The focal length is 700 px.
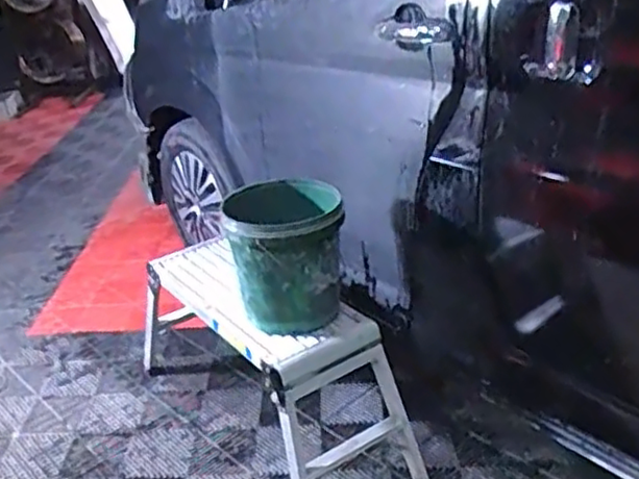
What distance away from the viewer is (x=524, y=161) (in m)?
1.586

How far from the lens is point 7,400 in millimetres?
2454

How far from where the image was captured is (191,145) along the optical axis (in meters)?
2.786

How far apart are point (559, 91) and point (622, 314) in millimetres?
979

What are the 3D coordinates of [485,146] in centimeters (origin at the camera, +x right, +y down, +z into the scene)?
(36.5, -20.6, 156.6)

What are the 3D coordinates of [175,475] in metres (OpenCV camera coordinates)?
(-0.431, 0.706, 2.055)

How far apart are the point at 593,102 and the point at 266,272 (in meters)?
0.813

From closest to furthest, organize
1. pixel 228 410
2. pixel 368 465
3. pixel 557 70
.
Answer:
pixel 557 70, pixel 368 465, pixel 228 410

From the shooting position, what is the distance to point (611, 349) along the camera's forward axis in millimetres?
2168

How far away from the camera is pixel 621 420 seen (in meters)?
2.165

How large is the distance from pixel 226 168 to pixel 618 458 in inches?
68.43

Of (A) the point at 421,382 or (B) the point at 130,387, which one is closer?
(A) the point at 421,382

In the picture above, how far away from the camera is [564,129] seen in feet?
4.983

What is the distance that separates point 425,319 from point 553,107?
786 mm

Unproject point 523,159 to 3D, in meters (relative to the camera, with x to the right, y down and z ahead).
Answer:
(0.455, -0.178, 1.585)

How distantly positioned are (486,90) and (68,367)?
1.865m

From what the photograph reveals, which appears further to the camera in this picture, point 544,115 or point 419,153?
point 419,153

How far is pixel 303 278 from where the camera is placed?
1650 millimetres

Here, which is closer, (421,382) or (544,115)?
(544,115)

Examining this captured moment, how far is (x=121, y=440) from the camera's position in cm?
217.3

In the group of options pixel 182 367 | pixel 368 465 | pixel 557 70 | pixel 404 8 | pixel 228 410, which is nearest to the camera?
pixel 557 70

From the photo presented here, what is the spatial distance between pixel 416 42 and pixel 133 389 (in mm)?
1512

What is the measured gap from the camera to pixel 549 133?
152.7 centimetres
